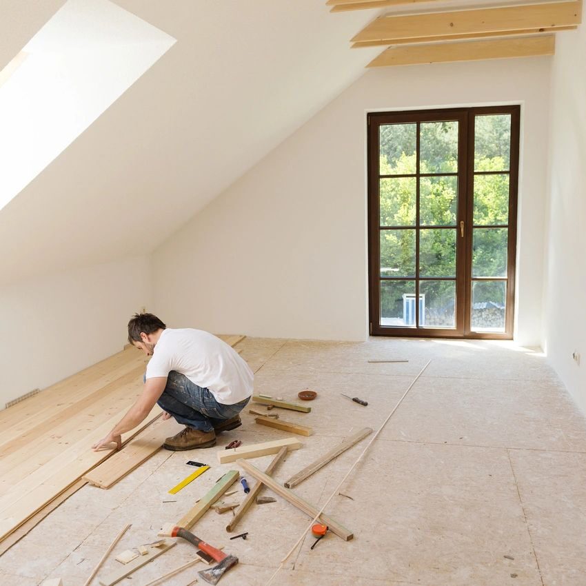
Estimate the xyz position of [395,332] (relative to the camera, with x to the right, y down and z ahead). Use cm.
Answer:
(102, 40, 582)

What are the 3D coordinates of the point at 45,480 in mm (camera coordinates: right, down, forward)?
(-1241, 941, 2920)

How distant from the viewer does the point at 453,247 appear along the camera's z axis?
219 inches

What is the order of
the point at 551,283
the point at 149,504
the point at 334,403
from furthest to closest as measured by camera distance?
the point at 551,283
the point at 334,403
the point at 149,504

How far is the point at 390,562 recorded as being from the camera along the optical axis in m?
2.26

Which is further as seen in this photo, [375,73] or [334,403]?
[375,73]

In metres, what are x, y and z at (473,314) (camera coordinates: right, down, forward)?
(1.74, 0.21, 5.62)

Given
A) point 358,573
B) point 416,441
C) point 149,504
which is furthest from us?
point 416,441

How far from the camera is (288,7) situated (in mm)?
3180

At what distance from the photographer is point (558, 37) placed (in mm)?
4664

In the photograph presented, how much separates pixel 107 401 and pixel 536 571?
297 cm

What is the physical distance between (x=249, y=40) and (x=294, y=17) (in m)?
0.31

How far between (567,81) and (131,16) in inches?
130

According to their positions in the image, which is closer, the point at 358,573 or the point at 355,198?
the point at 358,573

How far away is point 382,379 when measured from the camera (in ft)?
14.8

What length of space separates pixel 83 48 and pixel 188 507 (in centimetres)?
232

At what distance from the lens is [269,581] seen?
2162 millimetres

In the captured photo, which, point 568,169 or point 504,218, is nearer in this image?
point 568,169

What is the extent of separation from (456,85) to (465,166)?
0.73 m

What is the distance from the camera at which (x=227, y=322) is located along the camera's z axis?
6051mm

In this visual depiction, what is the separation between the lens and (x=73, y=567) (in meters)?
2.27

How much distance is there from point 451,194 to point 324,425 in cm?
286

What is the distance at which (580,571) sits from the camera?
2.17 metres
